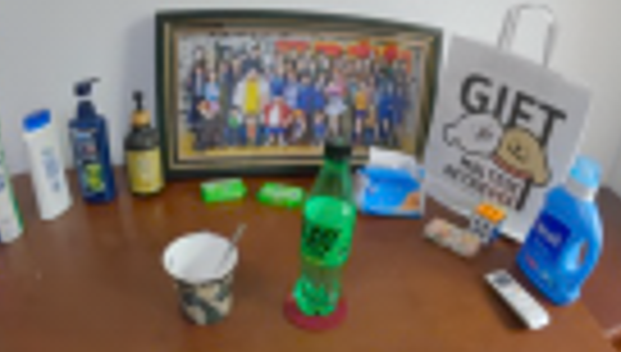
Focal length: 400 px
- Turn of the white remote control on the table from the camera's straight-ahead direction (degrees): 20
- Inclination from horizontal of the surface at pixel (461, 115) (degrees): 88
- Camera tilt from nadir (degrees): 62
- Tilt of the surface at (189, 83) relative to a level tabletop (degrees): 78
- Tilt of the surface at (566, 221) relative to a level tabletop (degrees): 87
